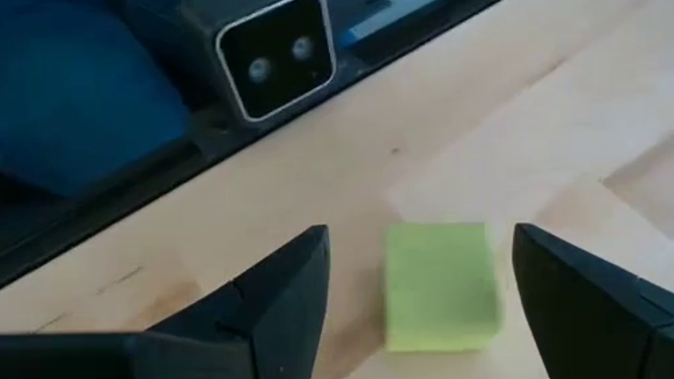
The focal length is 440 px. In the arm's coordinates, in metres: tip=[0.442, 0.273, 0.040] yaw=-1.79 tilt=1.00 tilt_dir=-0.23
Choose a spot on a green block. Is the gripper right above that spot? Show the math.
Green block: pixel (444, 314)
Going straight down, the gripper lands at: (419, 271)
Offset right in the picture ~ 0.006 m
Offset up in the picture ~ -0.012 m
Picture right, in the arm's axes = (cos(yaw), sin(yaw)) = (cos(-1.79), sin(-1.79)) = (-0.217, -0.976)
Picture up, in the arm's axes = (-sin(yaw), cos(yaw)) = (0.976, -0.217)
Move = offset right * picture right + offset up * picture up = 0.006 * (-0.217, -0.976) + (-0.012) * (0.976, -0.217) = (-0.013, -0.003) m
Goal = tip + move = (0.442, 0.273) + (-0.013, -0.003) = (0.429, 0.270) m
Length of the move = sqrt((-0.013)**2 + (-0.003)**2) = 0.013 m
Lined up (within 0.02 m)? 0.013 < 0.02, so yes
